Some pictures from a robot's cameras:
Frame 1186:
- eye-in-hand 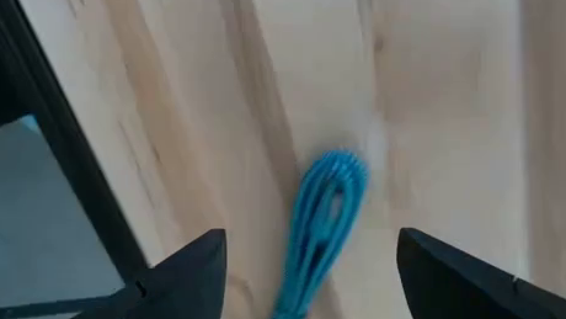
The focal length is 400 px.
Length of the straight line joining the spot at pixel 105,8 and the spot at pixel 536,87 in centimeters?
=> 17
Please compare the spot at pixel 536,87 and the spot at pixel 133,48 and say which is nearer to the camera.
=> spot at pixel 536,87
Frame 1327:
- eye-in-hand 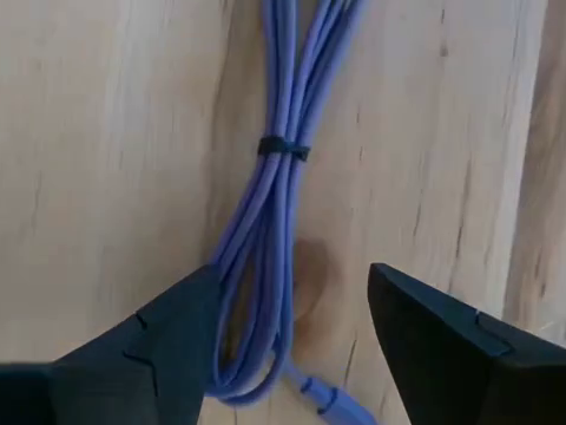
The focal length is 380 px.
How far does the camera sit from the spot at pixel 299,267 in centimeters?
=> 11
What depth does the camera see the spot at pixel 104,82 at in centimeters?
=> 11
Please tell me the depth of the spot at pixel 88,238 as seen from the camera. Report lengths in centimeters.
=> 11
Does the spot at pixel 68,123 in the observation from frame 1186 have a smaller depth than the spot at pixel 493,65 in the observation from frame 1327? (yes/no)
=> no
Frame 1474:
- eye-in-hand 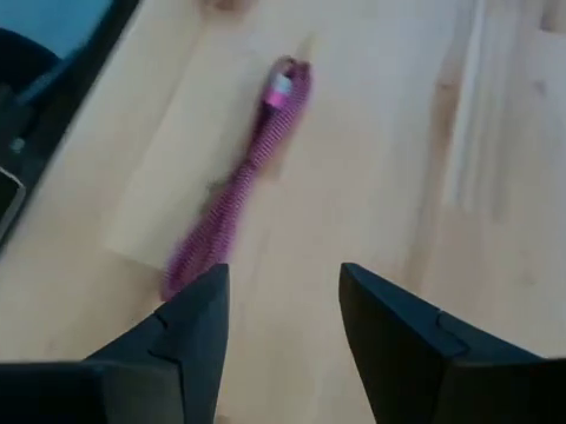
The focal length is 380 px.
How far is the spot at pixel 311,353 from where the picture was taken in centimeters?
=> 20
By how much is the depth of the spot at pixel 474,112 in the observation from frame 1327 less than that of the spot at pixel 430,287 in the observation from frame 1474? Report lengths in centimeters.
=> 10
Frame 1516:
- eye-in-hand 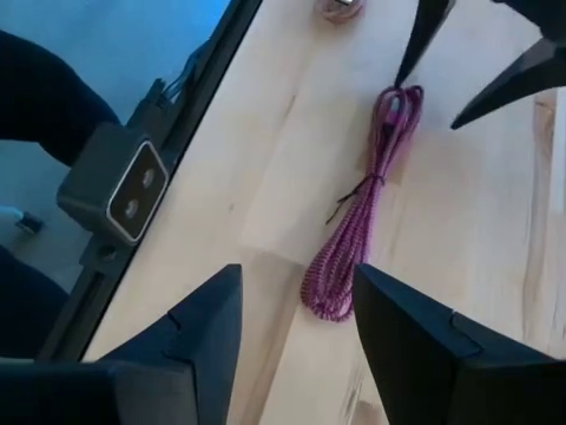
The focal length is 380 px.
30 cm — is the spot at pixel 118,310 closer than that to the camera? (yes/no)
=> yes
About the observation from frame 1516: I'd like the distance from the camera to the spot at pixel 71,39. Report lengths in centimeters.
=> 105
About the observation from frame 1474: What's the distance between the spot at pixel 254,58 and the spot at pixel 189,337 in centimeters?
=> 23
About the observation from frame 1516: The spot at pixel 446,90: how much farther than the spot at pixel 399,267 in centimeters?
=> 5
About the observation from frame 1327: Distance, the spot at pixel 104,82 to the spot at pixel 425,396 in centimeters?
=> 12
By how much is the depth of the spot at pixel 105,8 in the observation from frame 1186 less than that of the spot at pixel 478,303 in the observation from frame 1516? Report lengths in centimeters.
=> 5
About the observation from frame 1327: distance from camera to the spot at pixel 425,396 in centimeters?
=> 8
